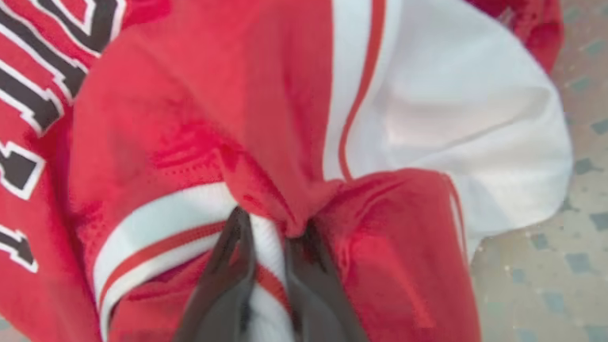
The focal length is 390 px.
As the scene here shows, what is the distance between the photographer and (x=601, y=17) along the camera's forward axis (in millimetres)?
152

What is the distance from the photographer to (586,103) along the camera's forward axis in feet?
0.49

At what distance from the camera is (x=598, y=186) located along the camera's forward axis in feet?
0.43

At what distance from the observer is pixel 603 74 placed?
0.476ft

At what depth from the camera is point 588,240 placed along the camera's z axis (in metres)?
0.12
